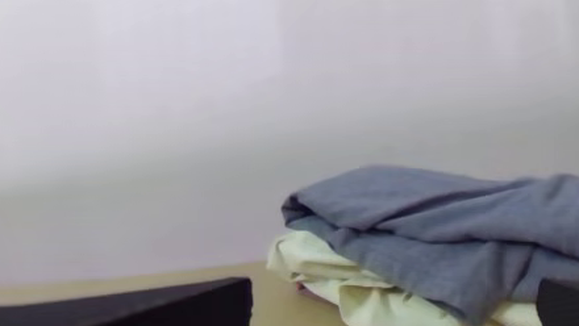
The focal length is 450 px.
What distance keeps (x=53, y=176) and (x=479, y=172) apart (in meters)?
0.675

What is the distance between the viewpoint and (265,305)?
1.449 feet

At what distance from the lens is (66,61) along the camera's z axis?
0.645m

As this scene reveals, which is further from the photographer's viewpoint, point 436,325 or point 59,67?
point 59,67

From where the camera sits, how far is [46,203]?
0.687 metres

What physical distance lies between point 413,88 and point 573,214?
0.394 metres

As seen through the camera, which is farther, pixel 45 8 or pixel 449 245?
pixel 45 8

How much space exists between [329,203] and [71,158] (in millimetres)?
478

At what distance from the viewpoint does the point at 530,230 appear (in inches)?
9.68

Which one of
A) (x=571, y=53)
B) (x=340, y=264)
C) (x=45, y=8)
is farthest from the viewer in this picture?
(x=45, y=8)

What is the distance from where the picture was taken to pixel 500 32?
0.576m

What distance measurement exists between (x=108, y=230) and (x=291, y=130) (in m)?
0.336

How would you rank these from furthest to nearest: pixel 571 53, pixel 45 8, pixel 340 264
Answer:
pixel 45 8 > pixel 571 53 > pixel 340 264

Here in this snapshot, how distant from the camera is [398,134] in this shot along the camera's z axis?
0.616 meters

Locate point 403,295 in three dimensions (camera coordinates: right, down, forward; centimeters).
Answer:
(8.7, 10.5, 33.7)

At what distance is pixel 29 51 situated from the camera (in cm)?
64.8

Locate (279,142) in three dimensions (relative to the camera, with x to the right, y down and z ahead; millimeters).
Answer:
(-14, -28, 633)

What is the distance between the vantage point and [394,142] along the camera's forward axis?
0.618m

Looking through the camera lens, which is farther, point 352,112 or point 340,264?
point 352,112

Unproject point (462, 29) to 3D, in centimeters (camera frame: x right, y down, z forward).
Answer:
(23.5, -19.1, 58.1)

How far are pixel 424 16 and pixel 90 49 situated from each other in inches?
19.67

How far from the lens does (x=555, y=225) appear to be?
9.23 inches

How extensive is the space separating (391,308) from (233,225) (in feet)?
1.183
